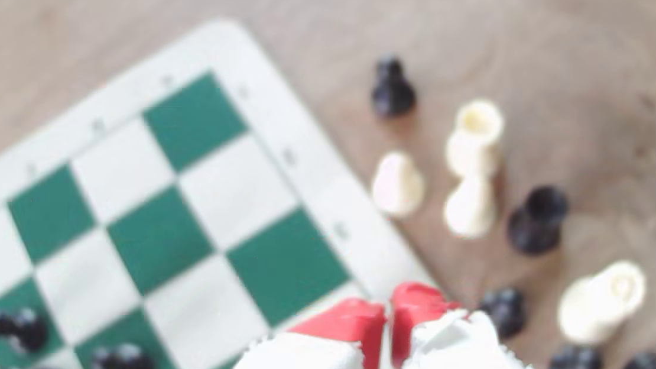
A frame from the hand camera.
1. Depth estimate for the point at (268, 261), please. (Unit: inches)
11.1 inches
2. How much distance separates the camera from the point at (298, 210) (inches)?
11.5 inches
3. Is the point at (295, 126) less than 20 inches from the camera? Write 1 for yes and 0 for no.
1
